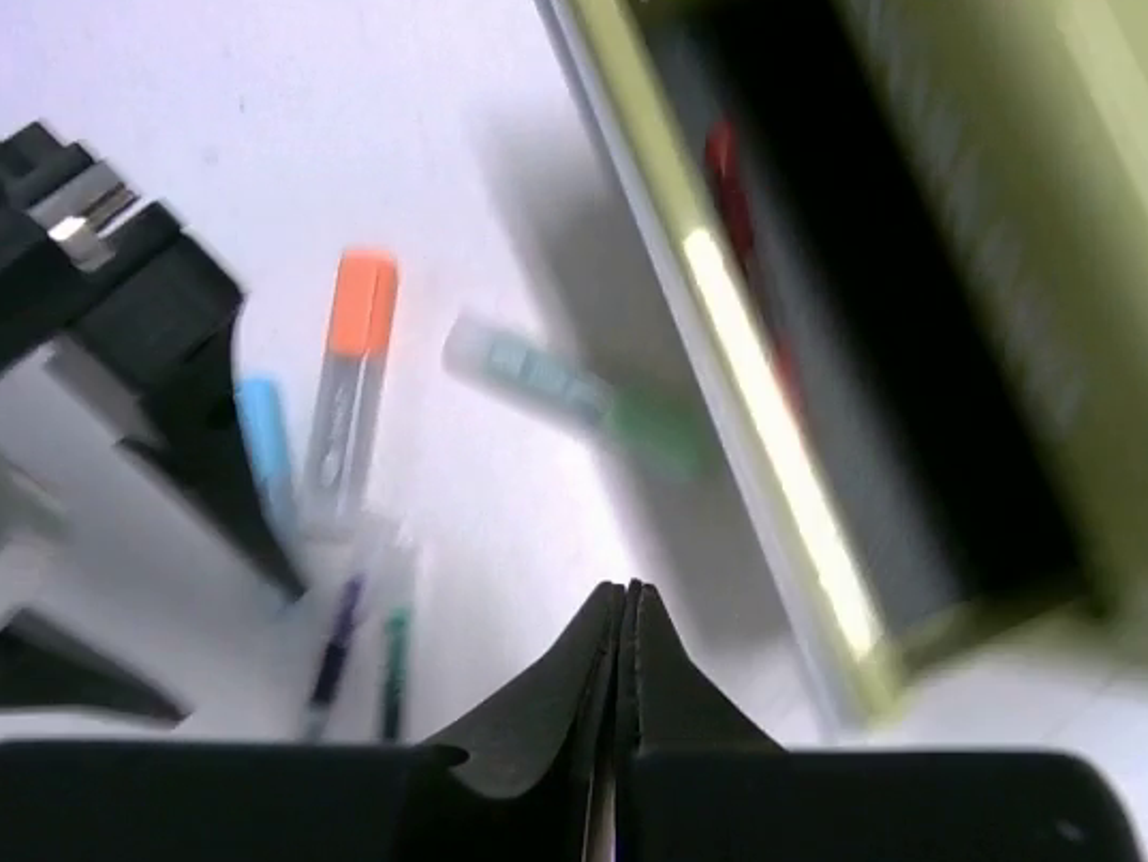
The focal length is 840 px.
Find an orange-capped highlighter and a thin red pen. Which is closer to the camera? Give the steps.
Orange-capped highlighter: pixel (353, 379), depth ≈ 34.5 cm
Thin red pen: pixel (727, 178), depth ≈ 28.0 cm
Comparison: 28.0 < 34.5
Closer to the camera: thin red pen
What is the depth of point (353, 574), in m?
0.347
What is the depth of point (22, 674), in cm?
15.3
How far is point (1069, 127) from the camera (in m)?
0.169
